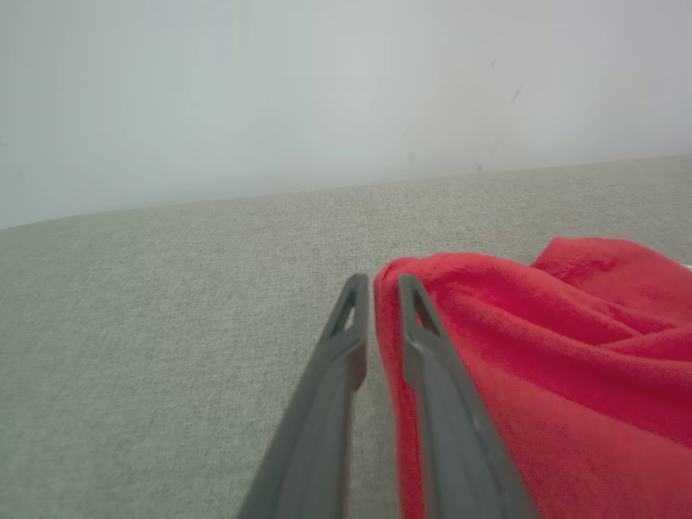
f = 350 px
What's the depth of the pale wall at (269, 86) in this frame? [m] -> 0.373 meters
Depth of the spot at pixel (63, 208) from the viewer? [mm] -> 446 millimeters
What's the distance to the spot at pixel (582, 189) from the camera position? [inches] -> 9.3 inches
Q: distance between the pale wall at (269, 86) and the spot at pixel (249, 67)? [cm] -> 2.6 centimeters
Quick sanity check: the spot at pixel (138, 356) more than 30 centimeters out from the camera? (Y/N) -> N
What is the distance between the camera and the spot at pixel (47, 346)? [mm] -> 163 millimeters
